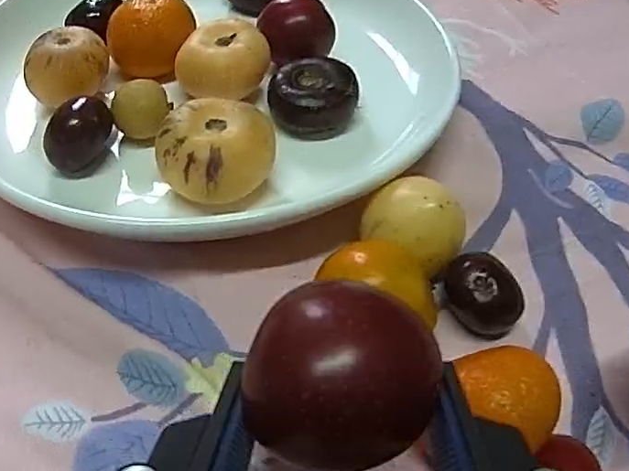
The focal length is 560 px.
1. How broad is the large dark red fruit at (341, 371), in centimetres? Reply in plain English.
Probably around 3.8 cm.
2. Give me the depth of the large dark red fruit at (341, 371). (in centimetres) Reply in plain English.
9.7 cm, roughly.
